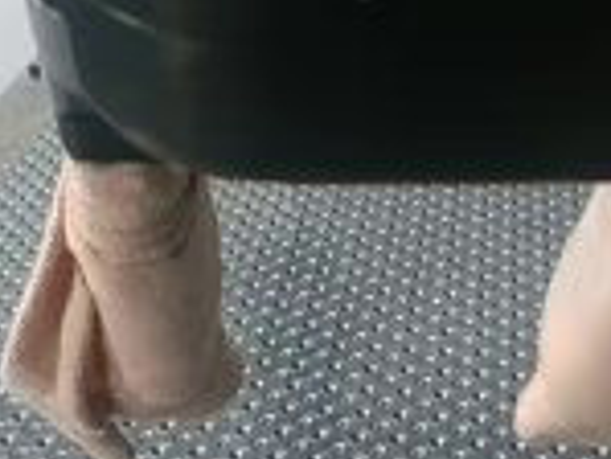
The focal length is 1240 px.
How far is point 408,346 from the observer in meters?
0.699

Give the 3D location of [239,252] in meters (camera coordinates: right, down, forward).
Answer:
(-0.042, 0.015, 0.797)

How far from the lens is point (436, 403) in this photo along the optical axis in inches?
25.76

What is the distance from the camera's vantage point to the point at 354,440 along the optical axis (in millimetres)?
634

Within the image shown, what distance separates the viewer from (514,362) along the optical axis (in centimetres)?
68.1

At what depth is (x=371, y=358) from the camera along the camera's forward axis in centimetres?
69.0

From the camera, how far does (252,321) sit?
2.397 feet

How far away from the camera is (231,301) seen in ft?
2.456

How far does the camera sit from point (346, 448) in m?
0.627

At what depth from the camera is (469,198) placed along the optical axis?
842 mm
